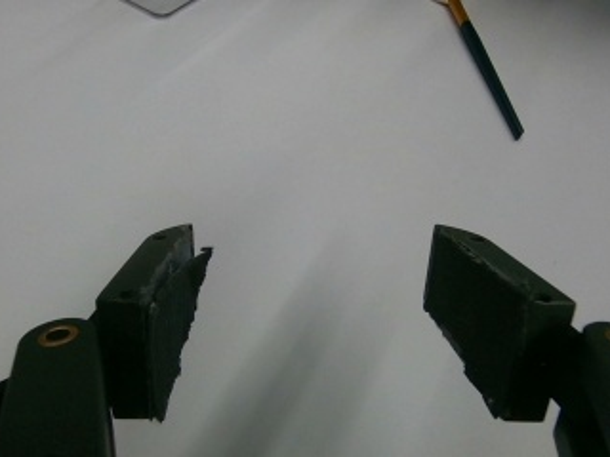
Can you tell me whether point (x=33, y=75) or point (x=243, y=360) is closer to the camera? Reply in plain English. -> The nearer one is point (x=243, y=360).
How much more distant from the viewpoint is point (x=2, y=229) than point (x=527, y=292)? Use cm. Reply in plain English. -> Roughly 10.3 centimeters.
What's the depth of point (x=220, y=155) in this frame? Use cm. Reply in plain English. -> 21.4 centimeters, roughly.
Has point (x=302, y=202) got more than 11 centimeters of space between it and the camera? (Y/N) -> Y
